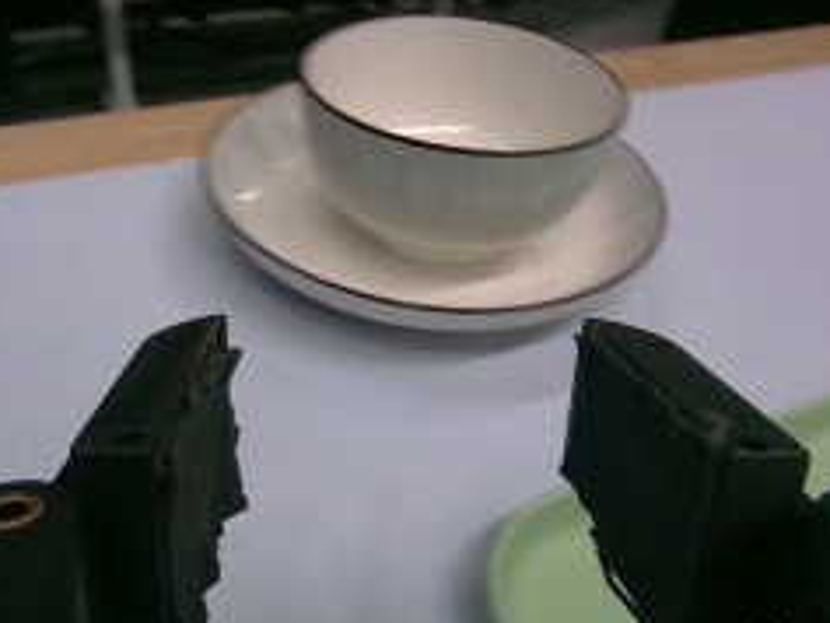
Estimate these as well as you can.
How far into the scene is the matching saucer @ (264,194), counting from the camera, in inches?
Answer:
12.5
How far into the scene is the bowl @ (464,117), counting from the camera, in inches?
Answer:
12.5
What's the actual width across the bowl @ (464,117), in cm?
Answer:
9.8
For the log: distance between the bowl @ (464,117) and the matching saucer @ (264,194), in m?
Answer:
0.089
